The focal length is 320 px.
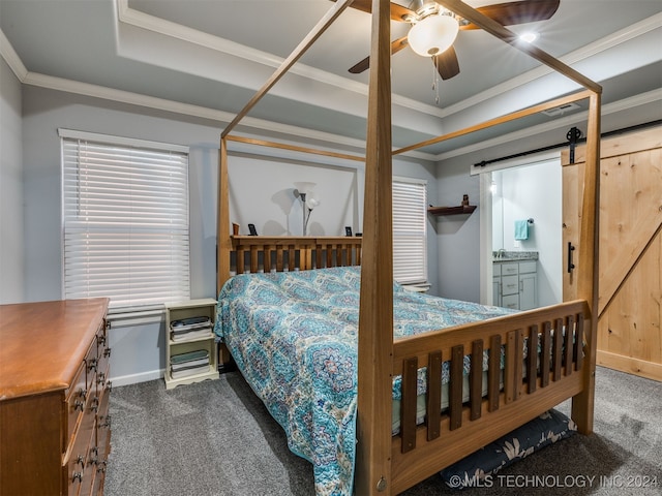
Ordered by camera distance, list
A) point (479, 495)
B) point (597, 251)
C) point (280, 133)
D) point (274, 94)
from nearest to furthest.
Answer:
point (479, 495) → point (597, 251) → point (274, 94) → point (280, 133)

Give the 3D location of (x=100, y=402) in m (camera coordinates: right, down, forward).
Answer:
(-0.99, 0.67, 1.38)

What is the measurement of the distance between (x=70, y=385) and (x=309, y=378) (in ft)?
2.65

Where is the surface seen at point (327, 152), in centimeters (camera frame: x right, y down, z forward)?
(-4, -100, 333)

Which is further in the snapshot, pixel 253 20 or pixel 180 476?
pixel 253 20

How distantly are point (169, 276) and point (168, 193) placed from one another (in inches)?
28.6

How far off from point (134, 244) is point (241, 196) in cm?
100

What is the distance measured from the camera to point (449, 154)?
4344 mm

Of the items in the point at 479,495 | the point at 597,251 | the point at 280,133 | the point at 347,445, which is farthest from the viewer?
the point at 280,133

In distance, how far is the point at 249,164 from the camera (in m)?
3.16

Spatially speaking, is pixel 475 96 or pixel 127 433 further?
pixel 475 96

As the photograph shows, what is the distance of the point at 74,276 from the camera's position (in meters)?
2.45

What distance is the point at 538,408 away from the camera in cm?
163

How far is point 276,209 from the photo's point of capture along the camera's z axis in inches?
130

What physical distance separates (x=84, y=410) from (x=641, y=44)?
385cm

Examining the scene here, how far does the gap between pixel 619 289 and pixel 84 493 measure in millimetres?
3826

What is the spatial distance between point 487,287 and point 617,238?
4.50 ft

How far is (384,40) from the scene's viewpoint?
106 centimetres

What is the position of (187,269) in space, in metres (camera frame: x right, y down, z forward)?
(-1.29, 0.19, 2.88)

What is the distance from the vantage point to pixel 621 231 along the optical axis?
282 centimetres

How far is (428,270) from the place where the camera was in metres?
4.47

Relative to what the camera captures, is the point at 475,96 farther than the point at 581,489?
Yes

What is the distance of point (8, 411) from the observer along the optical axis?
0.67m
